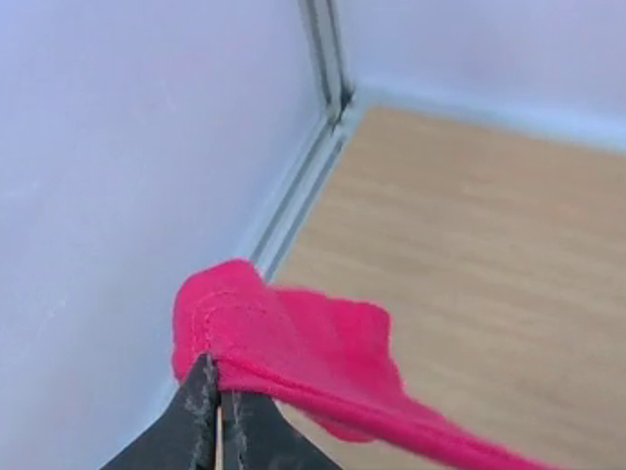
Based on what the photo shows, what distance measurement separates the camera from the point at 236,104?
0.69 metres

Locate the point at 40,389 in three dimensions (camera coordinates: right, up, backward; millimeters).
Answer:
(-213, -120, -532)

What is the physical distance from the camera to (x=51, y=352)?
53.4cm

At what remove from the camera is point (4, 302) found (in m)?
0.48

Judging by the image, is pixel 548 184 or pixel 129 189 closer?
pixel 129 189

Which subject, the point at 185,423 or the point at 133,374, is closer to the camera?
the point at 185,423

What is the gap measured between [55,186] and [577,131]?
0.53m

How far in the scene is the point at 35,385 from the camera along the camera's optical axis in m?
0.53

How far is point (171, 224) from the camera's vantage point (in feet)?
2.11

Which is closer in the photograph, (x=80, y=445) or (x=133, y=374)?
(x=80, y=445)

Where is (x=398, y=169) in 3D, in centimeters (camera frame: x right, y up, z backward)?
(8.8, 6.8, -77.2)

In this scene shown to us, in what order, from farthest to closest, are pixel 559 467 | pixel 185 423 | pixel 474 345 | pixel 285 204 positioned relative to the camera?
pixel 285 204 > pixel 474 345 > pixel 559 467 > pixel 185 423

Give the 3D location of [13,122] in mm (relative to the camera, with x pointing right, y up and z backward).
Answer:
(-192, 73, -447)

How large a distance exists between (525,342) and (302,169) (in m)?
0.33

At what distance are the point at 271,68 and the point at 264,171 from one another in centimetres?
11.0

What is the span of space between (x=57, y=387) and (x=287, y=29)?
1.404ft

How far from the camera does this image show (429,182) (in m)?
0.76

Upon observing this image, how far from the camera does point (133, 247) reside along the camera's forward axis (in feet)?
1.96

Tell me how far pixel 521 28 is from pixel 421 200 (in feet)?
0.61

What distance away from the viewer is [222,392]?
0.401ft

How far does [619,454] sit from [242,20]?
489 millimetres

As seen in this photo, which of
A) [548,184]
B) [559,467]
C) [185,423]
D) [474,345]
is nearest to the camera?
[185,423]

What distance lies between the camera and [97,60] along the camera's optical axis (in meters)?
0.51
